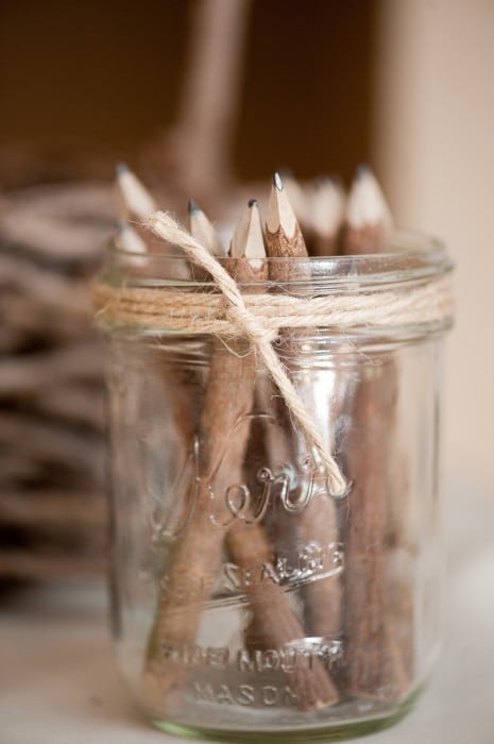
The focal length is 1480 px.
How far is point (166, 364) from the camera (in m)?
0.37
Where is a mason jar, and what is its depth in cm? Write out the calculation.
Position in the image: (261, 492)
Edges: (266, 739), (300, 263)
Span in the image = √((300 − 266)² + (739 − 263)²) = 477 px
Actual span ≈ 11.8 cm
Depth = focal length × actual span / span in the image = 1480 × 11.8 / 477 = 36.6 cm
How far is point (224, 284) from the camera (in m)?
0.35
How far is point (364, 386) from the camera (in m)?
0.37
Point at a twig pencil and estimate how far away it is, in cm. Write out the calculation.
Position in the image: (369, 488)
Edges: (369, 173), (373, 696)
Span in the image = √((373 − 369)² + (696 − 173)²) = 523 px
Actual span ≈ 13.0 cm
Depth = focal length × actual span / span in the image = 1480 × 13.0 / 523 = 36.8 cm
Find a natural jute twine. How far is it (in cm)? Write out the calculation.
Position in the image: (266, 317)
Edges: (94, 288), (444, 320)
Span in the image = √((444 − 94)² + (320 − 288)²) = 351 px
Actual span ≈ 8.4 cm
Depth = focal length × actual span / span in the image = 1480 × 8.4 / 351 = 35.4 cm
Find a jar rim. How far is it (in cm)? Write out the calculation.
Position in the image: (331, 271)
Edges: (108, 265), (449, 261)
Span in the image = √((449 − 108)² + (265 − 261)²) = 341 px
Actual span ≈ 8.6 cm
Depth = focal length × actual span / span in the image = 1480 × 8.6 / 341 = 37.3 cm
